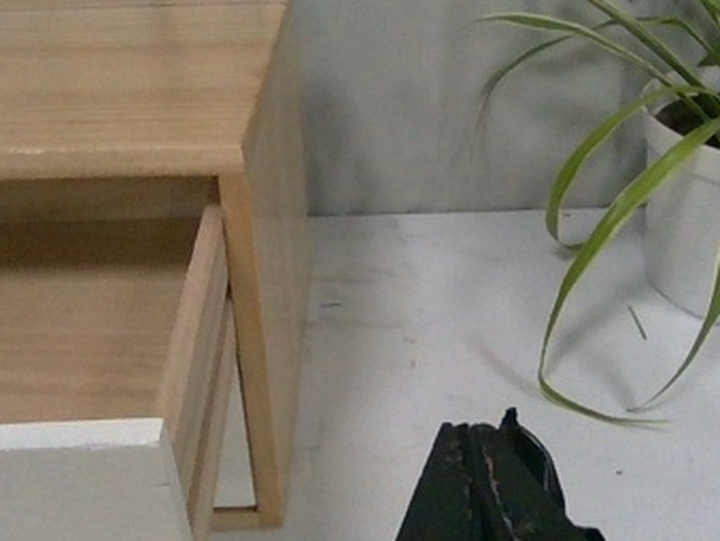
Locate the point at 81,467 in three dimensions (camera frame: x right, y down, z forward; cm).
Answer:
(-6.7, 4.8, 20.5)

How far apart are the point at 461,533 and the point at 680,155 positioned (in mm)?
453

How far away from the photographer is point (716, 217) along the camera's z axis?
1.704 feet

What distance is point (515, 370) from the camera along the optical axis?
531mm

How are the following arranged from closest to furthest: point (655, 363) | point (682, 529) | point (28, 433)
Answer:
1. point (28, 433)
2. point (682, 529)
3. point (655, 363)

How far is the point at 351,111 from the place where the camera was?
0.639 meters

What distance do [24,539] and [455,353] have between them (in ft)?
1.190

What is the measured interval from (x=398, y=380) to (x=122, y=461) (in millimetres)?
334

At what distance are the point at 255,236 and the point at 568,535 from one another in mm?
269

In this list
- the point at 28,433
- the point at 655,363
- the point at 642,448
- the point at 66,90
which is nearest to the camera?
the point at 28,433

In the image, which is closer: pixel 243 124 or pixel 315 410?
pixel 243 124

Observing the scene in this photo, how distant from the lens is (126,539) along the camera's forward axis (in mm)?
218

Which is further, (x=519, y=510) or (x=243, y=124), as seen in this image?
(x=243, y=124)

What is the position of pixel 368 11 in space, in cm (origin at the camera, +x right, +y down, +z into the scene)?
(0.6, -18.2, 59.0)

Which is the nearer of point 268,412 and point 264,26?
point 268,412

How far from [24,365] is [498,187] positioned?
43.9cm

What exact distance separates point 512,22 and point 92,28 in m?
0.265

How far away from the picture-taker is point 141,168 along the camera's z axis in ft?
1.044

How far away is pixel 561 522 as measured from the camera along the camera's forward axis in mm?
80

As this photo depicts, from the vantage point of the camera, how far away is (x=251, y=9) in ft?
1.626

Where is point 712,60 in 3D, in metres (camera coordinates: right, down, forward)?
(0.255, -0.152, 0.604)

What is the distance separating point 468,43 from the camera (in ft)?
1.992

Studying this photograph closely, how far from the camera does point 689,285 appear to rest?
56.5cm
